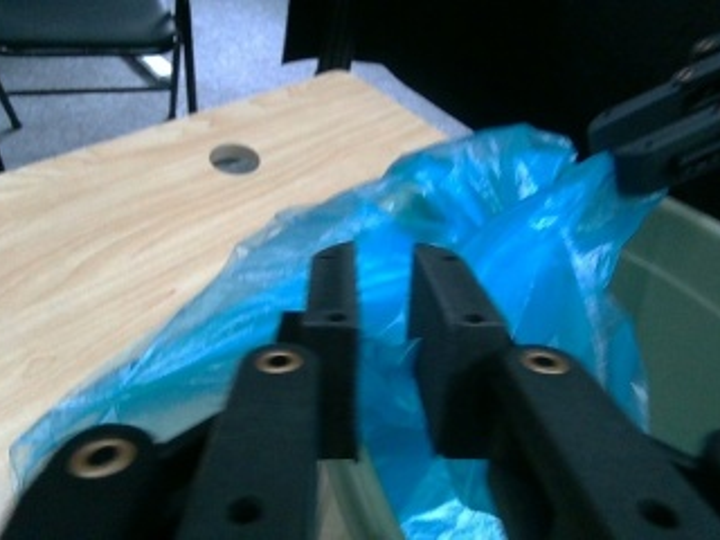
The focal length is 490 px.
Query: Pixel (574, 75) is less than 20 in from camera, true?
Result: no
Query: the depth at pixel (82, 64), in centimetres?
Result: 150.8 cm
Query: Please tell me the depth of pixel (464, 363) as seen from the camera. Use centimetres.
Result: 7.9 cm
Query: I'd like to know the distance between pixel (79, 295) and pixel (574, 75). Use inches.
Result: 47.1 in
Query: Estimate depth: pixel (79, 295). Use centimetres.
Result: 34.3 cm
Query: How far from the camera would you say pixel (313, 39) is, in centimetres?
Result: 144.5 cm
